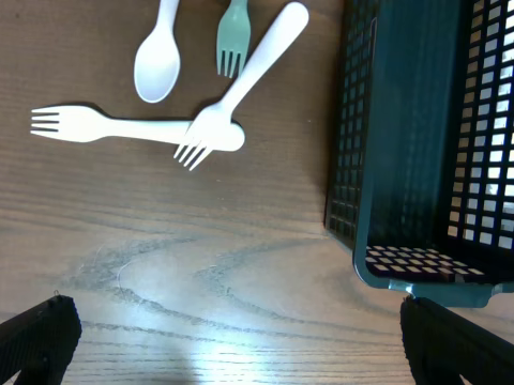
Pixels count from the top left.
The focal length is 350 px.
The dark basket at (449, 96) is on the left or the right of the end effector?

right

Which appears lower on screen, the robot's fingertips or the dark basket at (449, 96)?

the robot's fingertips

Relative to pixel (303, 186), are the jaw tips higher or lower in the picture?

lower

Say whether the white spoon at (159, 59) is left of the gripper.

yes

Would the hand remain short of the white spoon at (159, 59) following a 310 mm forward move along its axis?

no

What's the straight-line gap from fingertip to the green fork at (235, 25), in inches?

about 9.4 in

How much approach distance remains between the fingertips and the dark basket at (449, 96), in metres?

about 0.236 m

